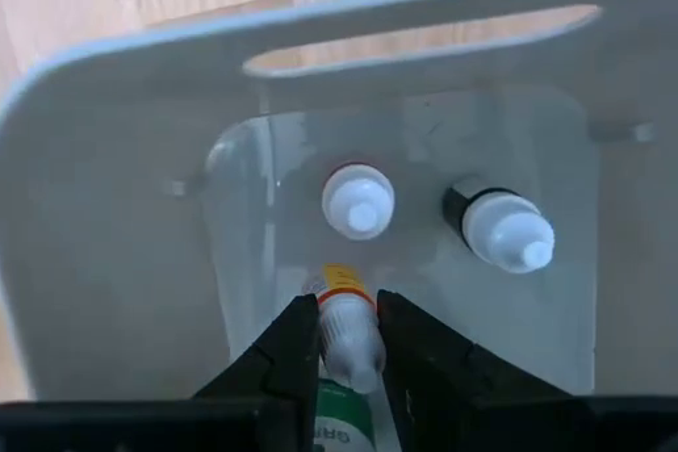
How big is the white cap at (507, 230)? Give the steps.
Actual span ≈ 2.3 cm
Opposite edges: (466, 211), (552, 252)
Span in the image = √((552 - 466)² + (252 - 211)²) = 95 px
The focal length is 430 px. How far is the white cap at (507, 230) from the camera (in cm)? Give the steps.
Distance from the camera = focal length · actual span / span in the image = 430 · 2.3 / 95 = 10.4 cm
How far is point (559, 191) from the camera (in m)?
0.127
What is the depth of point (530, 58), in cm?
11.7
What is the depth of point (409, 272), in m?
0.136
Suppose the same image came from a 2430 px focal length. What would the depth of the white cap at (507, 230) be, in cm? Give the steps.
Distance from the camera = focal length · actual span / span in the image = 2430 · 2.3 / 95 = 58.8 cm
